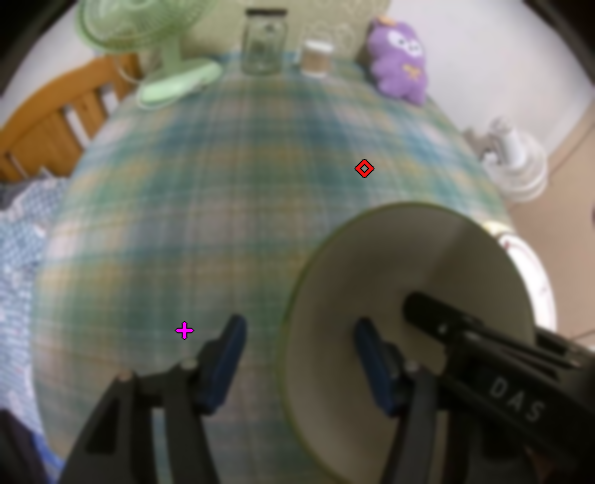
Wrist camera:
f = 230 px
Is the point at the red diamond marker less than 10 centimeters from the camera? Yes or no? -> no
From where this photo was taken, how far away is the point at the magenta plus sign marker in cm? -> 15 centimeters, roughly.
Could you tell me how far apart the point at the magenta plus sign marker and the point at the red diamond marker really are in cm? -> ~24 centimeters
